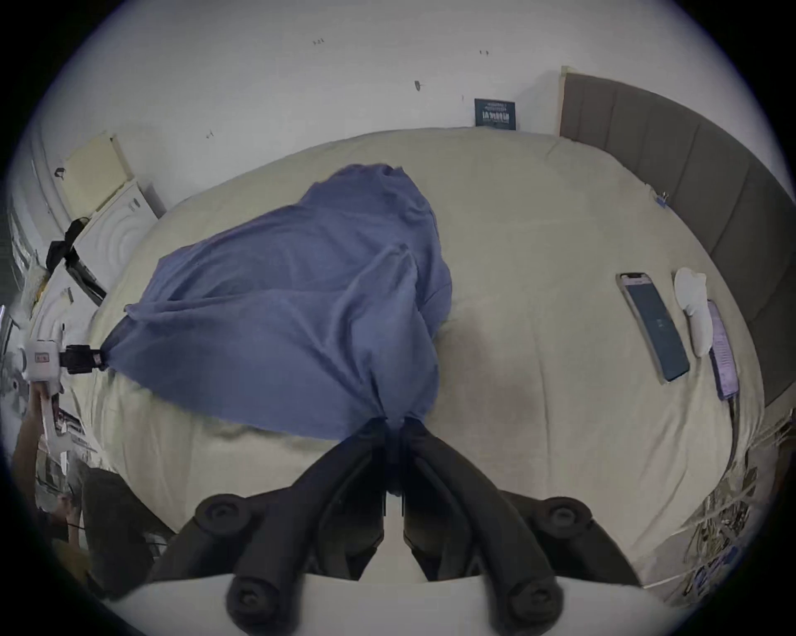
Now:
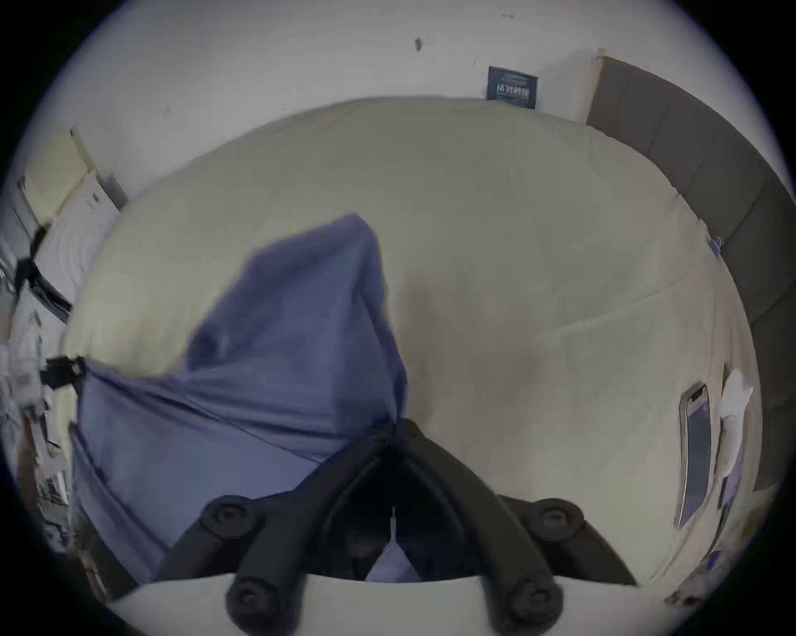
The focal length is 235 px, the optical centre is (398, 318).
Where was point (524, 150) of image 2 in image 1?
[492, 157]
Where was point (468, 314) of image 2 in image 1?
[447, 223]
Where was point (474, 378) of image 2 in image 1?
[452, 244]
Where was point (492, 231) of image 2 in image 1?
[462, 193]
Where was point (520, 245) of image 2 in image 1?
[478, 198]
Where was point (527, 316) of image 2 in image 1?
[480, 223]
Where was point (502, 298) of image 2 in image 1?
[466, 217]
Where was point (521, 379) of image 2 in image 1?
[478, 244]
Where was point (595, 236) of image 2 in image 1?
[531, 193]
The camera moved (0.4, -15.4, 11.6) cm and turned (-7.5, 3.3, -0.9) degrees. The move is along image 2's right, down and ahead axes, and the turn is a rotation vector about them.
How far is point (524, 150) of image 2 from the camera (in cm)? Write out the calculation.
Match in image 1: (492, 157)
Lens distortion: too large to triangulate
Depth ≈ 25.6 cm
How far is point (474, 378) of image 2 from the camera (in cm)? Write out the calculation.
Match in image 1: (452, 244)
Lens distortion: small
Corrected for the turn = (452, 244) rotated by (7.5, -3.3, 0.9) degrees = (442, 210)
Disparity in y = 210 − 378 = -168 px
Pixels from centre = 210 − 318 = -108 px
Depth = (focal length × move down − pixels from centre × move ahead) / disparity = (235 × (-15.4) − (-108) × 11.6) / (-168) = (-3619 − (-1252.8)) / (-168) = -2366.2 / (-168) = 14.1 cm
